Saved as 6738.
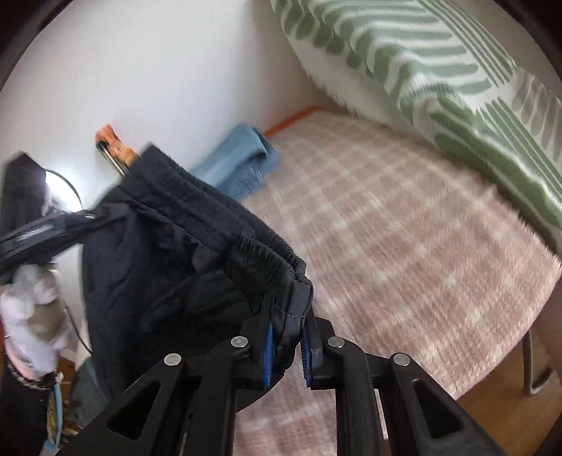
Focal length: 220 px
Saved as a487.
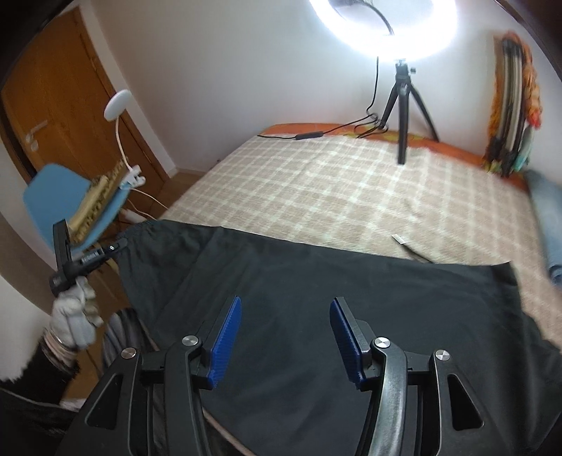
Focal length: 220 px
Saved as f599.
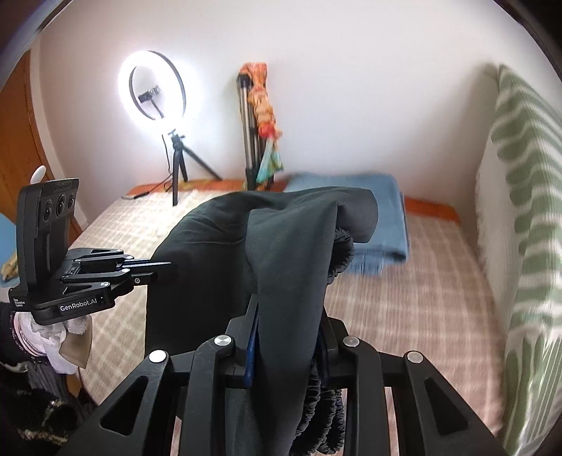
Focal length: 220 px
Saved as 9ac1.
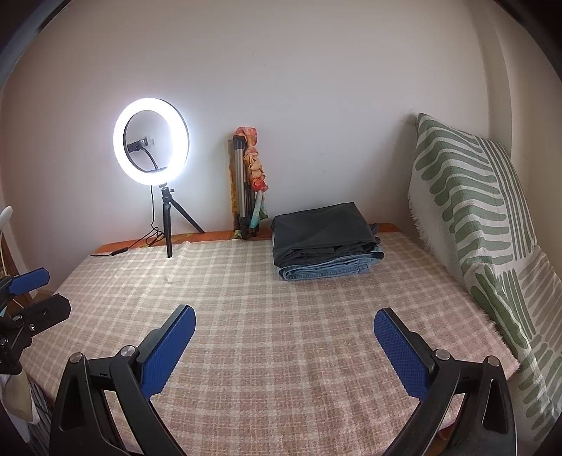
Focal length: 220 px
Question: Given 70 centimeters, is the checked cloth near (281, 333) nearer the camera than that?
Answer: Yes

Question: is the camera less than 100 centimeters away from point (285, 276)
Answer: Yes

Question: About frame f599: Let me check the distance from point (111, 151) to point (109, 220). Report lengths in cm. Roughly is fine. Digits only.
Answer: 43

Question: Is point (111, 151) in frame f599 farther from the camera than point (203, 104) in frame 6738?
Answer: Yes

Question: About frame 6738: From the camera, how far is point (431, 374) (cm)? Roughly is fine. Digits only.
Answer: 11

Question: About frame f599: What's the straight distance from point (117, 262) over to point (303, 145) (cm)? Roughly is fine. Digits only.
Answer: 45

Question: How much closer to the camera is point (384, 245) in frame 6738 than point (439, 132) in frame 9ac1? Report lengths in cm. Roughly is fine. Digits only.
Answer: 28

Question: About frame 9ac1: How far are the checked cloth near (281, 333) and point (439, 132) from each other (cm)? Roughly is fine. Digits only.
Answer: 69

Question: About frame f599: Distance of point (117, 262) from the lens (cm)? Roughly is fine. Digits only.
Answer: 14

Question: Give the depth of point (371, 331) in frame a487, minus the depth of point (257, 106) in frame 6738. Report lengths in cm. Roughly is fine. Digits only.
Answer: -39

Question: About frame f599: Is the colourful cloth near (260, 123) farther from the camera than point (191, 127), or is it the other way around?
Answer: point (191, 127)

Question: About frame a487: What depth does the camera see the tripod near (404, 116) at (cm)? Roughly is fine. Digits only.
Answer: 30

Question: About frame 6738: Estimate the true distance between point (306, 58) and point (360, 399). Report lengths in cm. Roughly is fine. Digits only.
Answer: 53

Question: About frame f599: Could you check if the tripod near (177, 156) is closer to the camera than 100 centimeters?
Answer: Yes

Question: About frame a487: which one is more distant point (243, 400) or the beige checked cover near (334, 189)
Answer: beige checked cover near (334, 189)

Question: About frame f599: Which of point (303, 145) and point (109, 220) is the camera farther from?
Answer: point (109, 220)

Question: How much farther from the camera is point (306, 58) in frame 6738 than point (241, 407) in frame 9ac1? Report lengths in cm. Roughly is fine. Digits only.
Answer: 12

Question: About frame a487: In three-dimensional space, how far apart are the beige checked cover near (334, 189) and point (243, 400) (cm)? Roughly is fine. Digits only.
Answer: 31

